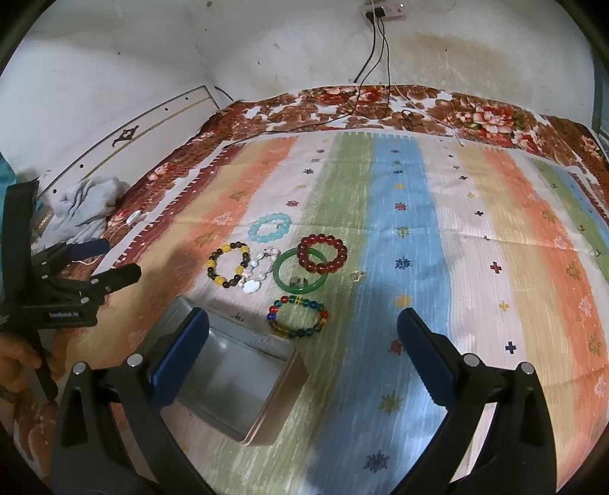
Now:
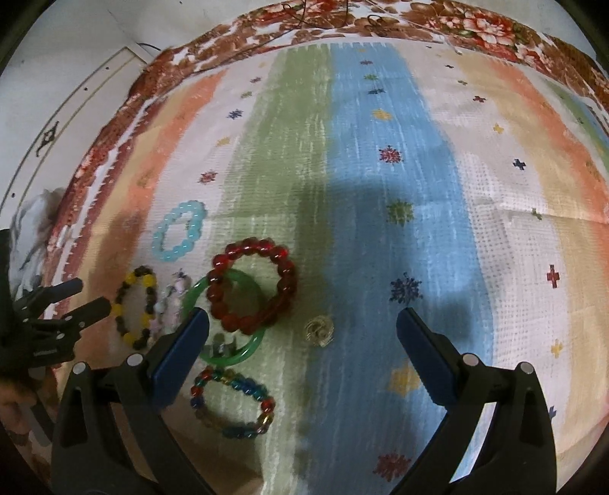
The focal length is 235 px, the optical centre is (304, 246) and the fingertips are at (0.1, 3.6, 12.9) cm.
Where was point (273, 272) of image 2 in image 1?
[334, 251]
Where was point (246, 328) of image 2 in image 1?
[320, 268]
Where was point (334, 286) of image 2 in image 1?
[366, 259]
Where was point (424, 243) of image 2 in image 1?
[414, 244]
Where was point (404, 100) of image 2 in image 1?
[414, 178]
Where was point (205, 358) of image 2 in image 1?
[287, 289]
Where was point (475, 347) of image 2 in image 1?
[440, 288]
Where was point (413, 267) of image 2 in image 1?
[407, 254]
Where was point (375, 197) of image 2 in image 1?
[390, 224]
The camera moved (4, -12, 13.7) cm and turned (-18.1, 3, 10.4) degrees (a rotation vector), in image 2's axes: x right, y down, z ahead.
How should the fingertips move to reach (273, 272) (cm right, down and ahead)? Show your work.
In image 1: (334, 251)
Lens distortion: small
Corrected for the turn = (334, 251) rotated by (18.1, -3, -10.4) degrees = (316, 171)
Parallax in y = 171 - 272 = -101 px
Pixels from centre = 171 - 246 = -75 px
Depth = (focal length * move down - pixels from centre * move ahead) / parallax = (235 * (-12) - (-75) * 13.7) / (-101) = (-2820 - (-1027.5)) / (-101) = -1792.5 / (-101) = 17.7 cm
Right of the camera = (x - centre x) * depth / focal length = (273 - 304) * 17.7 / 235 = -2.3 cm
Down from the camera = (y - centre y) * depth / focal length = (272 - 246) * 17.7 / 235 = 2.0 cm
Offset = (right, down, depth) - fingertips = (-2.3, 2.0, 17.7) - (0.1, 3.6, 12.9) = (-2.4, -1.6, 4.8) cm
Between the fingers? no
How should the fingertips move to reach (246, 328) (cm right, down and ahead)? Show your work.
In image 1: (320, 268)
Lens distortion: small
Corrected for the turn = (320, 268) rotated by (18.1, -3, -10.4) degrees = (305, 191)
Parallax in y = 191 - 328 = -137 px
Pixels from centre = 191 - 246 = -55 px
Depth = (focal length * move down - pixels from centre * move ahead) / parallax = (235 * (-12) - (-55) * 13.7) / (-137) = (-2820 - (-753.5)) / (-137) = -2066.5 / (-137) = 15.1 cm
Right of the camera ≈ -4.0 cm
Down from the camera ≈ 5.6 cm
Offset = (right, down, depth) - fingertips = (-4.0, 5.6, 15.1) - (0.1, 3.6, 12.9) = (-4.1, 2.0, 2.2) cm
Between the fingers? no
